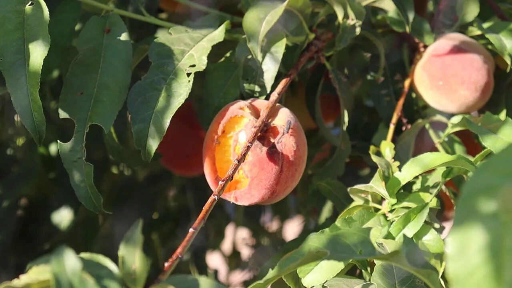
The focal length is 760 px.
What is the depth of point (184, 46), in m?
0.543
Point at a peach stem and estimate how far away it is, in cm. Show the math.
Location: (241, 157)
Endpoints: (159, 282), (327, 32)
Span in pixels = √((327 - 159)² + (282 - 32)²) = 301 px
True span ≈ 19.2 cm
Distance = focal length × true span / span in pixels = 760 × 19.2 / 301 = 48.5 cm
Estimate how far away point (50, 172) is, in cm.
68.3
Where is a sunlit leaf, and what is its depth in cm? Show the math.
Location: (93, 97)
Endpoints: (78, 198), (109, 15)
Span in pixels = √((109 - 78)² + (198 - 15)²) = 186 px
True span ≈ 12.7 cm
Distance = focal length × true span / span in pixels = 760 × 12.7 / 186 = 51.9 cm
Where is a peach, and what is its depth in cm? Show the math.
Location: (262, 157)
Endpoints: (214, 119), (295, 186)
Span in pixels = √((295 - 214)² + (186 - 119)²) = 105 px
True span ≈ 7.2 cm
Distance = focal length × true span / span in pixels = 760 × 7.2 / 105 = 52.1 cm
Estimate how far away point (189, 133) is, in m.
0.676
